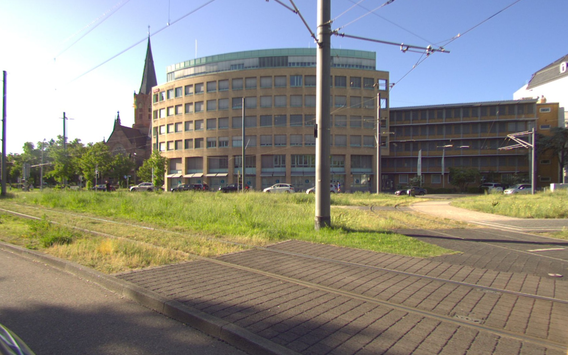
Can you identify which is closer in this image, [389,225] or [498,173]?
[389,225]

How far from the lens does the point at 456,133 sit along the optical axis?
64.5 metres

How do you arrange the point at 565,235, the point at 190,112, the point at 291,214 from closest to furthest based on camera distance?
1. the point at 565,235
2. the point at 291,214
3. the point at 190,112

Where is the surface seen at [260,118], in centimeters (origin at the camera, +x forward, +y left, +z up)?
(6165, 441, 1060)

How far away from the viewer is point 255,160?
67468 mm

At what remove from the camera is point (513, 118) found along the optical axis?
203ft

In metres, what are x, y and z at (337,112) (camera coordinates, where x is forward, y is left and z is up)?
(61.21, -9.81, 11.49)

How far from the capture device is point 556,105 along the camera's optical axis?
6065 centimetres

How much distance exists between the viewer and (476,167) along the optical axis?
63461mm

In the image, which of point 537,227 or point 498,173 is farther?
point 498,173

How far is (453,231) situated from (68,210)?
18116 mm

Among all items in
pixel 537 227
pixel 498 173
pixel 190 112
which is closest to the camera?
pixel 537 227

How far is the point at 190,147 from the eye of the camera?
217 feet

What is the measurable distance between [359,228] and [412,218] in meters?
4.54

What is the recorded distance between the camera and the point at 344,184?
61.7 meters

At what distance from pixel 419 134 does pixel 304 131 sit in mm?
23738

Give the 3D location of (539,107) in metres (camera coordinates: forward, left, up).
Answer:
(61.41, -46.58, 12.36)

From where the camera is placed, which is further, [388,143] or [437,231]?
[388,143]

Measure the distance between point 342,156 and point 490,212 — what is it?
47.4m

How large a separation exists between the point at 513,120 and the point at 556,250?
6679 centimetres

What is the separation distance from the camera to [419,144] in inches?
2615

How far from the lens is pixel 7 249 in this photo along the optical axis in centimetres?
712

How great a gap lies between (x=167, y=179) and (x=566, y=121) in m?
73.3
